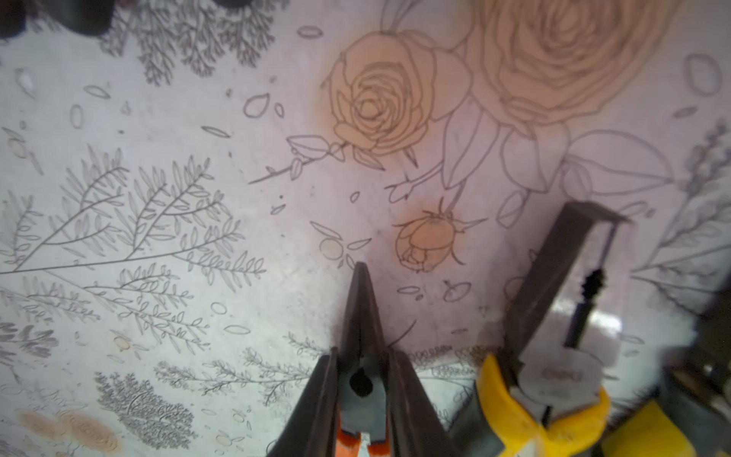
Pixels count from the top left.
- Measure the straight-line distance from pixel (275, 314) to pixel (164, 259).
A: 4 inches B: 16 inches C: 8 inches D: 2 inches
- D
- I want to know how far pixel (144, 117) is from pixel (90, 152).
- 1 inch
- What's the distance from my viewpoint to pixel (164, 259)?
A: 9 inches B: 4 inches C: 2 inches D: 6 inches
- B
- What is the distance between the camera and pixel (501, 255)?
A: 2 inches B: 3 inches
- B
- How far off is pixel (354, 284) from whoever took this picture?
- 3 inches
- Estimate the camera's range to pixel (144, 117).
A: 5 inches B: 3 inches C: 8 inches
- B
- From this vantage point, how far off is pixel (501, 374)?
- 3 inches
